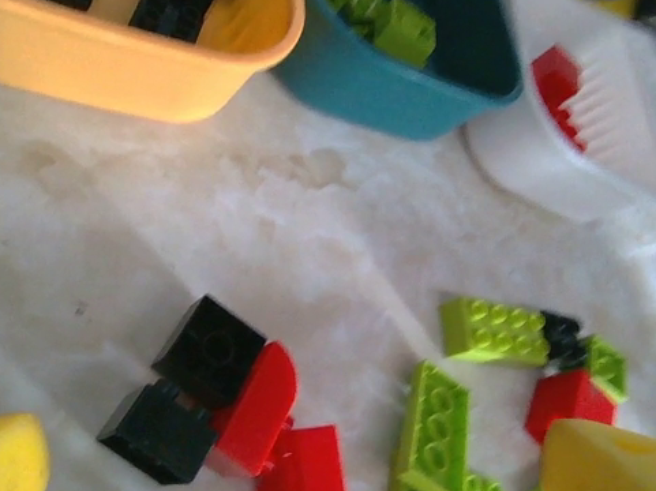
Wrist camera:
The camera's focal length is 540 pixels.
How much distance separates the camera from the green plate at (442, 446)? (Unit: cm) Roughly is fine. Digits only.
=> 26
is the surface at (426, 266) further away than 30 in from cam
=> No
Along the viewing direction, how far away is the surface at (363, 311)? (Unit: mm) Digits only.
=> 284
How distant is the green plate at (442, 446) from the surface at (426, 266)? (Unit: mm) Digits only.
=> 106
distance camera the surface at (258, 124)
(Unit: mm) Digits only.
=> 292
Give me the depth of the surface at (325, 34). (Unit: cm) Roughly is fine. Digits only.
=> 26
